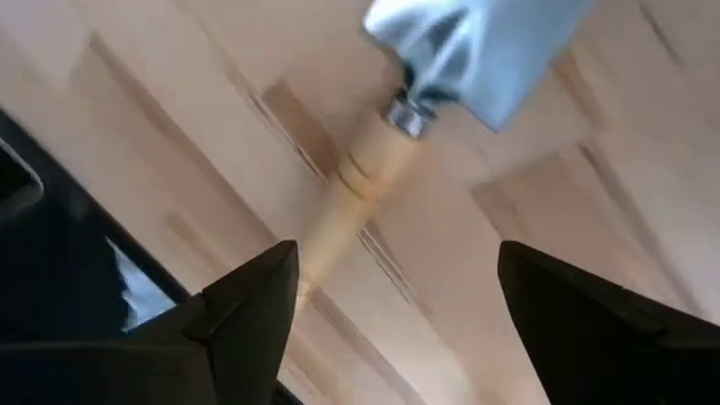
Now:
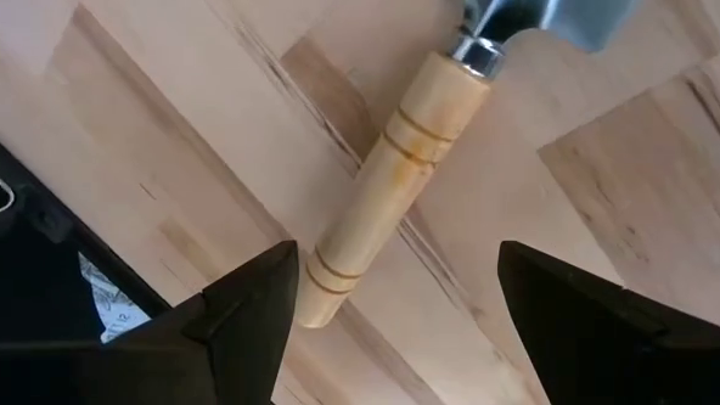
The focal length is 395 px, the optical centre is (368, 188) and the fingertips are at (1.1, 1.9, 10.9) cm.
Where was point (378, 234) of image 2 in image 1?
[336, 248]
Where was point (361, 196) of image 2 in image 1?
[322, 217]
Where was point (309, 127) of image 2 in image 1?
[286, 149]
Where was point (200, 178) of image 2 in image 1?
[198, 182]
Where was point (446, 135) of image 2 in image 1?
[384, 181]
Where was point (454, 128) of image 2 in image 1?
[390, 175]
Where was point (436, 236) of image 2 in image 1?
[390, 246]
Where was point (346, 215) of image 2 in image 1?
[310, 233]
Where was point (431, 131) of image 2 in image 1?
[371, 178]
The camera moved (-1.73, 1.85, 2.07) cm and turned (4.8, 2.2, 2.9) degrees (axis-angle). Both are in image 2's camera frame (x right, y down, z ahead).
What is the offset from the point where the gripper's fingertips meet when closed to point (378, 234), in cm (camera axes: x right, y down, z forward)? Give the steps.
In image 1: (336, 248)
Lens distortion: small
Without the rotation = (336, 248) rotated by (-4.8, -2.2, -2.9) degrees = (324, 285)
Shift in x = 324 - 378 = -54 px
Pixels from centre = 324 - 368 = -44 px
Depth = (focal length · move right - pixels from centre · move ahead) / shift = (395 · (-1.73) - (-44) · 2.07) / (-54) = (-683.35 - (-91.08)) / (-54) = -592.27 / (-54) = 11.0 cm
Right of the camera = (x - centre x) · depth / focal length = (378 - 368) · 11.0 / 395 = 0.3 cm
Down from the camera = (y - centre y) · depth / focal length = (234 - 188) · 11.0 / 395 = 1.3 cm
Offset = (right, down, depth) - fingertips = (0.3, 1.3, 11.0) - (1.1, 1.9, 10.9) = (-0.8, -0.6, 0.1) cm
Between the fingers? yes
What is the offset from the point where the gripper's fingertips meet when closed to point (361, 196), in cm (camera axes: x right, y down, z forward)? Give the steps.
In image 1: (322, 217)
Lens distortion: small
Without the rotation = (322, 217) rotated by (-4.8, -2.2, -2.9) degrees = (308, 254)
Shift in y = 254 - 196 = 58 px
Pixels from centre = 254 - 188 = 66 px
Depth = (focal length · move down - pixels from centre · move ahead) / shift = (395 · 1.85 - 66 · 2.07) / 58 = (730.75 - 136.62) / 58 = 594.13 / 58 = 10.2 cm
Right of the camera = (x - centre x) · depth / focal length = (361 - 368) · 10.2 / 395 = -0.2 cm
Down from the camera = (y - centre y) · depth / focal length = (196 - 188) · 10.2 / 395 = 0.2 cm
Offset = (right, down, depth) - fingertips = (-0.2, 0.2, 10.2) - (1.1, 1.9, 10.9) = (-1.3, -1.7, -0.7) cm
Between the fingers? maybe
